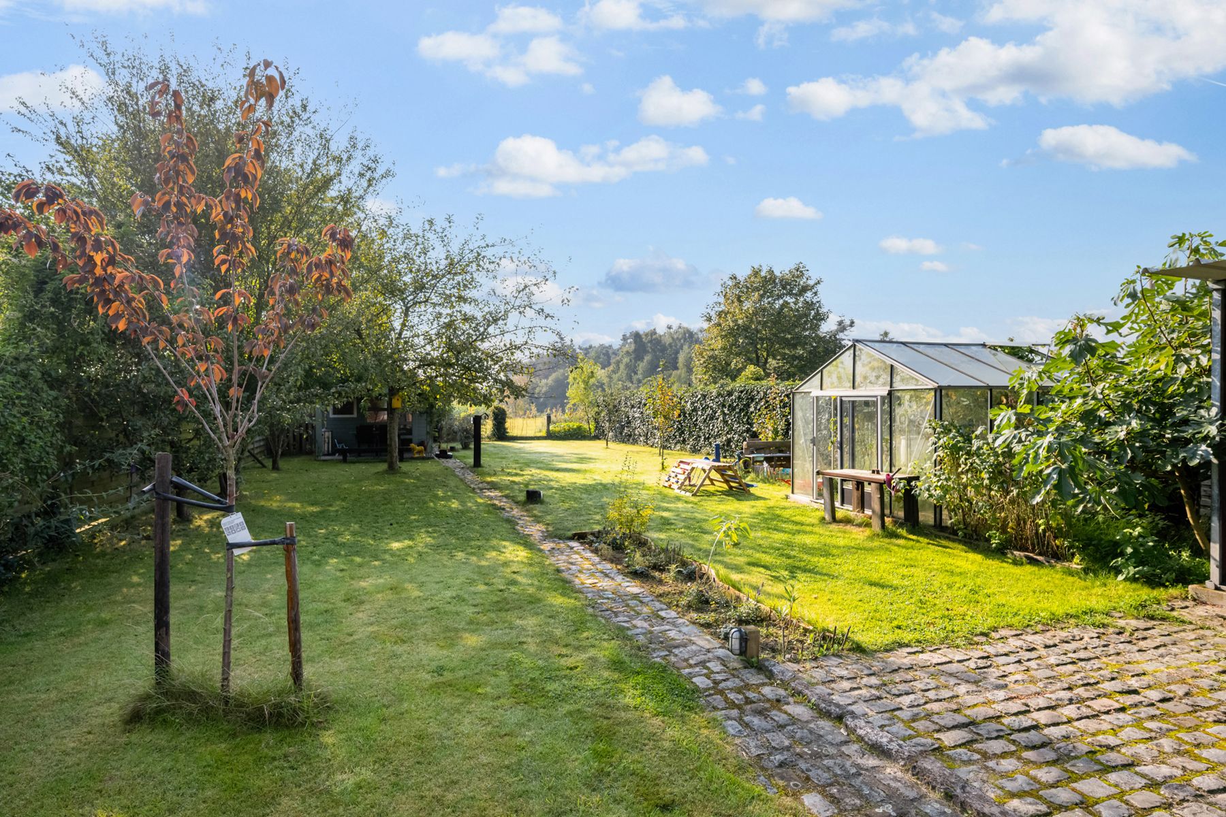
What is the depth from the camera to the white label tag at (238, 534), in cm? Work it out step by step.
Opposite edges: (229, 514), (245, 552)
Physical size parallel to the image plane ≈ 23.9 cm
Size in the image = sqrt((245 - 229)^2 + (552 - 514)^2) = 41 px
Focal length ≈ 650 px
Depth = focal length * physical size / size in the image = 650 * 23.9 / 41 = 378.9 cm
